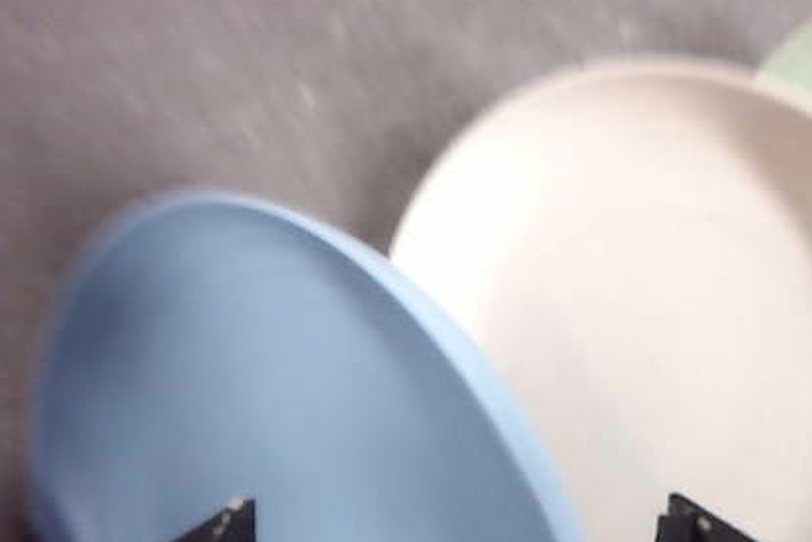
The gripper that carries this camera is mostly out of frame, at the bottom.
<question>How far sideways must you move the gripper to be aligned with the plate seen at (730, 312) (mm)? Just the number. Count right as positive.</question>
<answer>79</answer>
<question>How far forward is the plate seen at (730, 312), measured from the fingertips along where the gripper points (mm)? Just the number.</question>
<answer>132</answer>
